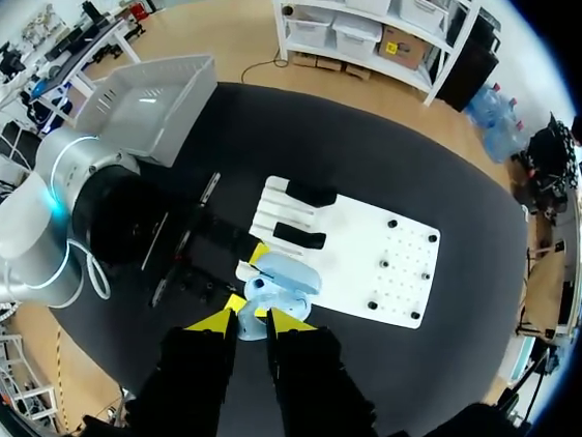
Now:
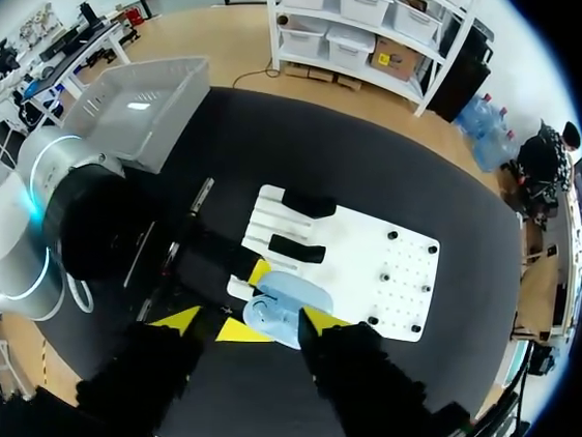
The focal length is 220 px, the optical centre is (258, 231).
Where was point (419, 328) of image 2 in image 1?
[419, 315]
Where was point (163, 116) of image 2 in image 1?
[173, 113]
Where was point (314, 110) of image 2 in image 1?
[318, 103]
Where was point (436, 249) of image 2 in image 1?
[436, 237]
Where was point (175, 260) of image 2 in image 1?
[187, 245]
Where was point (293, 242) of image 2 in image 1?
[297, 230]
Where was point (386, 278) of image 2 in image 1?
[386, 264]
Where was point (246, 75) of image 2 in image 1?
[255, 65]
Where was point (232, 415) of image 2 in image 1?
[239, 394]
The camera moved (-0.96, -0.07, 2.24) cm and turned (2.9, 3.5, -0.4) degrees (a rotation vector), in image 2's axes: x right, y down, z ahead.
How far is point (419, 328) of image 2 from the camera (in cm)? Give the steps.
Same point in image 1: (419, 315)
Lens distortion: too large to triangulate
Depth ≈ 22.7 cm
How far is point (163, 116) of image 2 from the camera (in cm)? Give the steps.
Same point in image 1: (173, 113)
Lens distortion: too large to triangulate
Depth ≈ 27.2 cm
